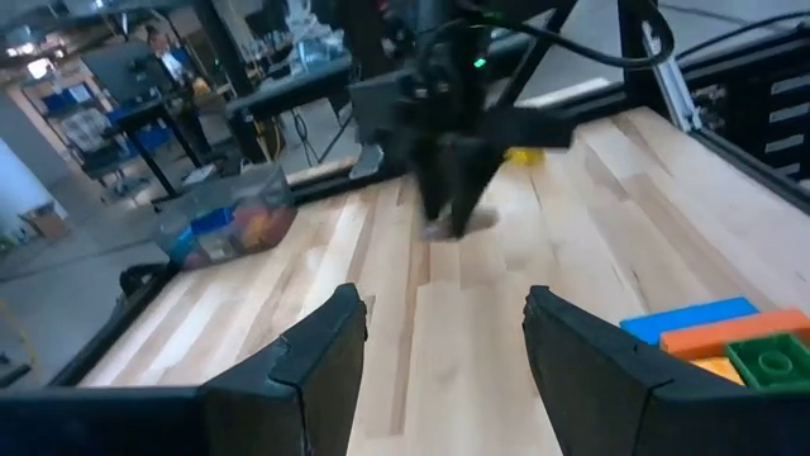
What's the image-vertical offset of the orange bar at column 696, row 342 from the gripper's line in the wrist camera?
84 mm down
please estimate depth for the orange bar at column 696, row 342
About 233 mm
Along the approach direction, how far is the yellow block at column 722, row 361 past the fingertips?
About 89 mm
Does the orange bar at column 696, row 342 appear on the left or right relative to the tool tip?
Right
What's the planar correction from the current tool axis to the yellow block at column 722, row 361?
161 mm right and 87 mm down
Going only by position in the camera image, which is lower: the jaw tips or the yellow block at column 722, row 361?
The yellow block at column 722, row 361
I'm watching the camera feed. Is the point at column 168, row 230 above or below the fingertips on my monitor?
Above
